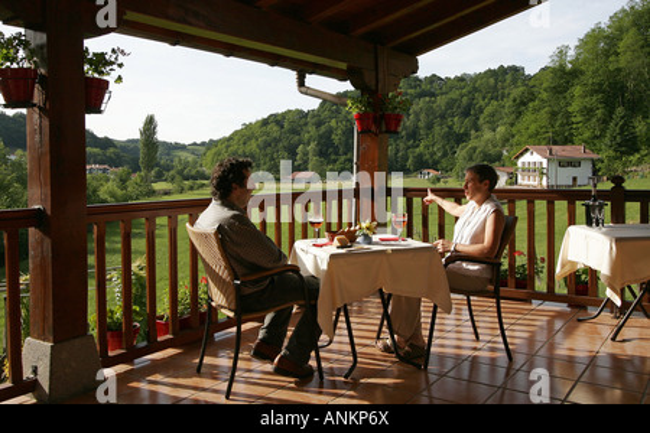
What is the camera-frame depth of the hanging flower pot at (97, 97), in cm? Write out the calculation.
Opposite edges: (96, 77), (96, 114)
Physical span across the line of sight ~ 19.2 cm
Apparent span = 114 - 77 = 37 px
Focal length ~ 520 px
Distance from the camera = focal length * physical span / apparent span = 520 * 19.2 / 37 = 269.8 cm
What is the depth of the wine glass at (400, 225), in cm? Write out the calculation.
Opposite edges: (399, 214), (399, 240)
Physical span across the line of sight ~ 17.2 cm
Apparent span = 240 - 214 = 26 px
Distance from the camera = focal length * physical span / apparent span = 520 * 17.2 / 26 = 344.0 cm
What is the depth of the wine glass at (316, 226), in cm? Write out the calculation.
Opposite edges: (310, 215), (319, 238)
Physical span across the line of sight ~ 15.3 cm
Apparent span = sqrt((319 - 310)**2 + (238 - 215)**2) = 25 px
Distance from the camera = focal length * physical span / apparent span = 520 * 15.3 / 25 = 318.2 cm
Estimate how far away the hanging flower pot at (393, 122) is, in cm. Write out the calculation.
Opposite edges: (393, 113), (393, 133)
Physical span across the line of sight ~ 19.7 cm
Apparent span = 133 - 113 = 20 px
Distance from the camera = focal length * physical span / apparent span = 520 * 19.7 / 20 = 512.2 cm
